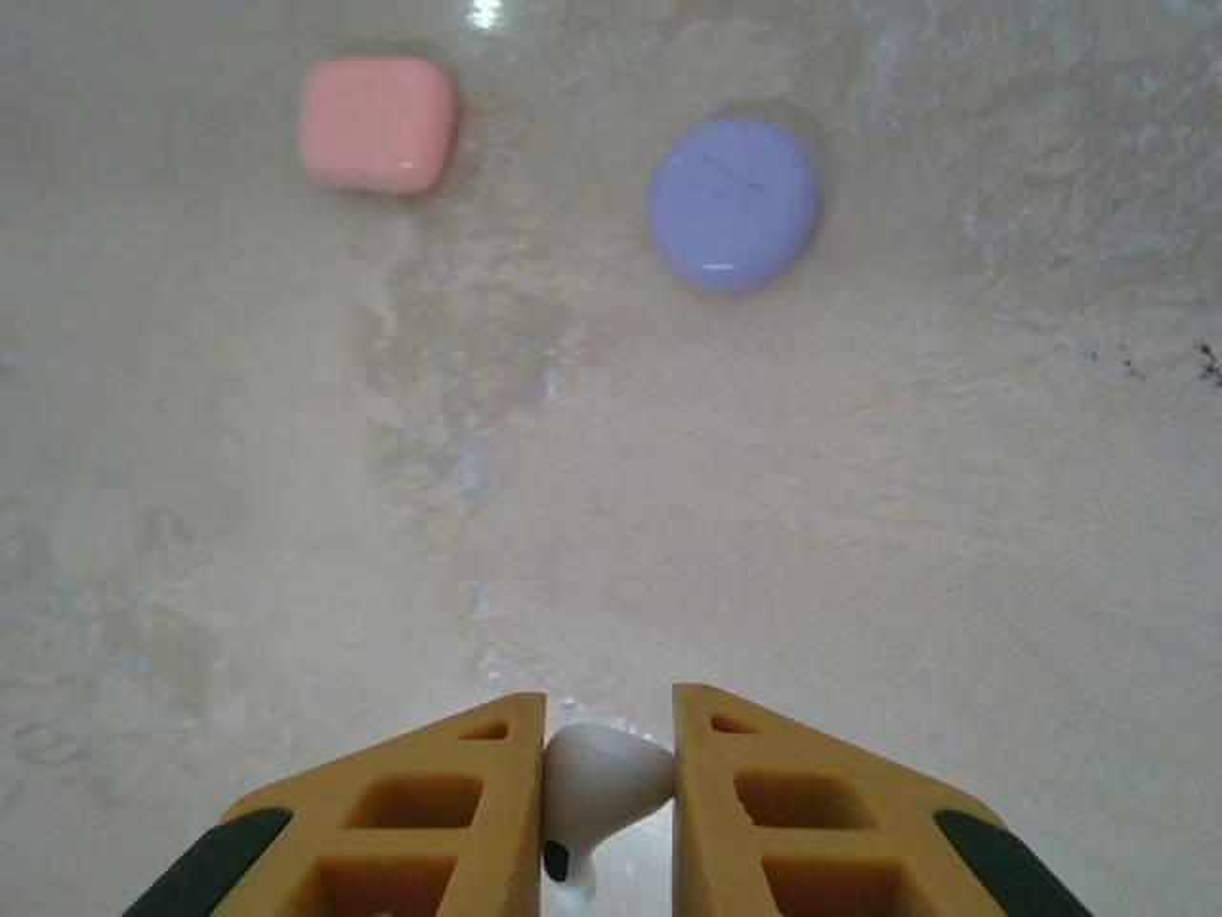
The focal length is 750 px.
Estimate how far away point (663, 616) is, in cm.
23.9
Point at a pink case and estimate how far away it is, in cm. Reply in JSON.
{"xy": [375, 113], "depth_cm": 25.5}
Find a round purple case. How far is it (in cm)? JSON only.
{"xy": [736, 186], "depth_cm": 21.1}
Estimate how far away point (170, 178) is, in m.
0.316
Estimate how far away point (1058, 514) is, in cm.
20.0
